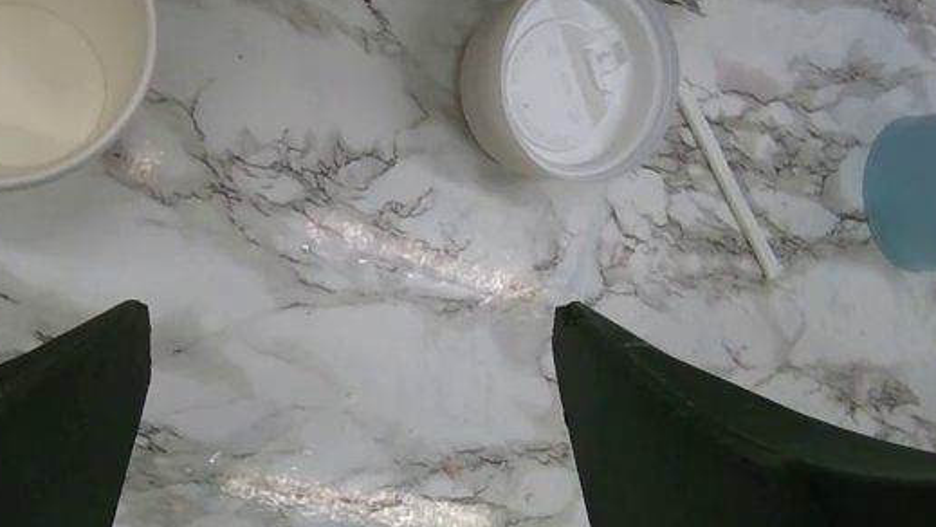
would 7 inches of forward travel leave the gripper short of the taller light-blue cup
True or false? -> true
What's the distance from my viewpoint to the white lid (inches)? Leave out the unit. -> 12.5
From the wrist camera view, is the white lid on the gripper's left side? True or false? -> false
